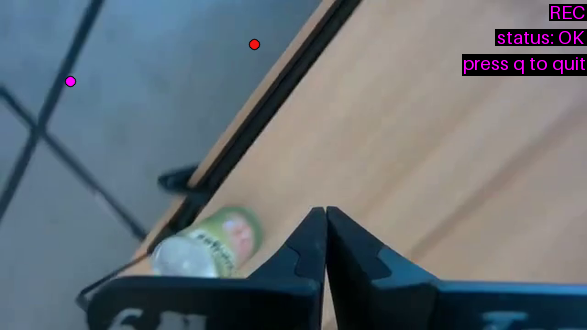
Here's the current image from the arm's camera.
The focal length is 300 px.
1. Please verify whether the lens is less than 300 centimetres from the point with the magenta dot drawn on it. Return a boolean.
true
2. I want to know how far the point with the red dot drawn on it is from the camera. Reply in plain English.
Somewhere near 122 centimetres.
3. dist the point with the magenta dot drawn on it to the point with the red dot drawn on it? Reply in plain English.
About 105 centimetres apart.
